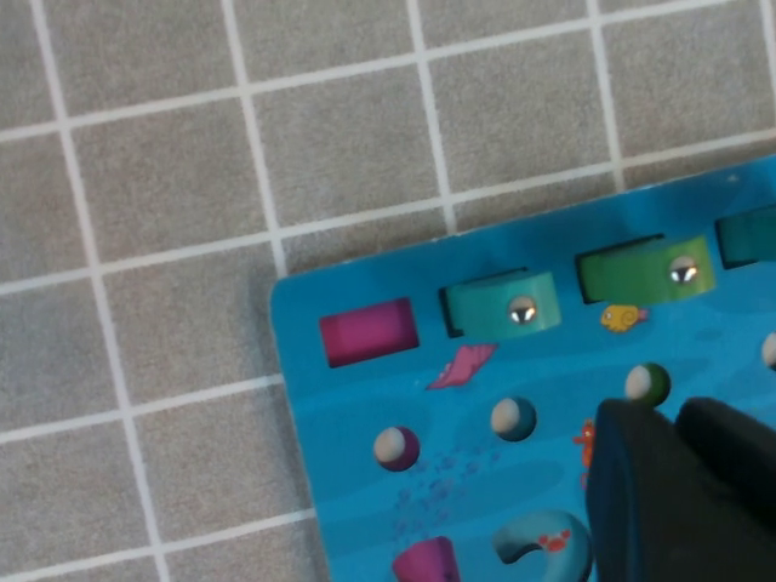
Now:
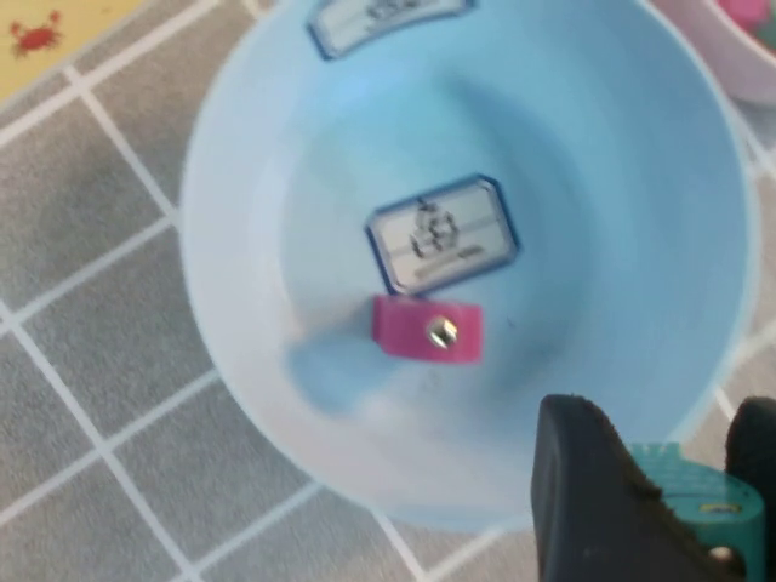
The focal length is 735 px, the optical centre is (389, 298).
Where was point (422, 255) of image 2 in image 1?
out of view
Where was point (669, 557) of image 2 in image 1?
on the gripper
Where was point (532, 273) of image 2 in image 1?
out of view
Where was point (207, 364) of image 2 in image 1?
out of view
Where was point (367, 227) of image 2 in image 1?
out of view
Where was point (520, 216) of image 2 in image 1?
out of view
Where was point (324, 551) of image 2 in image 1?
out of view
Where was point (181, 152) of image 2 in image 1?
out of view
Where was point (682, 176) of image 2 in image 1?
out of view
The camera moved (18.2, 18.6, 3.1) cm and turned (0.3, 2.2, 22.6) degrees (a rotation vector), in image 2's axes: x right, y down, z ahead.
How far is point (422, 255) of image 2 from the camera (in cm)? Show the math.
Match in image 1: out of view, so can't triangulate
Depth: about 19.2 cm
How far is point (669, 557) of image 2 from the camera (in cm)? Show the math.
Match in image 1: it moves with the camera, so can't triangulate
Depth: about 6.7 cm
